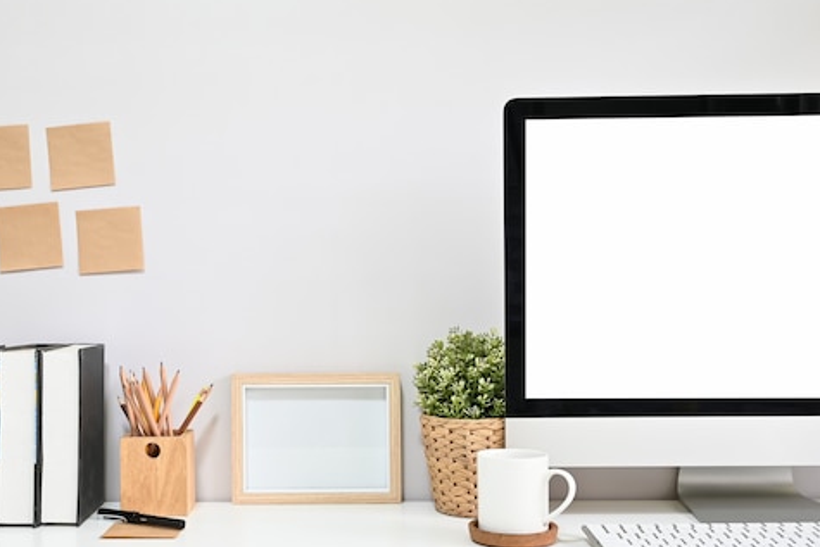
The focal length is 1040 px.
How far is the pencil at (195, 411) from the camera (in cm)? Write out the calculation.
Edge pixels: (210, 384), (178, 435)
True span across the view ≈ 8.1 cm
Apparent span = √((210 − 178)² + (435 − 384)²) = 60 px
Depth = focal length × true span ÷ apparent span = 1040 × 8.1 ÷ 60 = 140.4 cm
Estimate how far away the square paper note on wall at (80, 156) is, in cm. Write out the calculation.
Edge pixels: (48, 159), (113, 153)
True span across the view ≈ 9.3 cm
Apparent span = √((113 − 48)² + (159 − 153)²) = 65 px
Depth = focal length × true span ÷ apparent span = 1040 × 9.3 ÷ 65 = 148.8 cm
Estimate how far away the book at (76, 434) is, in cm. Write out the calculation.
Edge pixels: (73, 344), (72, 525)
True span across the view ≈ 22.6 cm
Apparent span = √((73 − 72)² + (525 − 344)²) = 181 px
Depth = focal length × true span ÷ apparent span = 1040 × 22.6 ÷ 181 = 129.9 cm
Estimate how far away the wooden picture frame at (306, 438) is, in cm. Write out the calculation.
Edge pixels: (231, 436), (402, 436)
True span across the view ≈ 23.8 cm
Apparent span = 402 − 231 = 171 px
Depth = focal length × true span ÷ apparent span = 1040 × 23.8 ÷ 171 = 144.7 cm
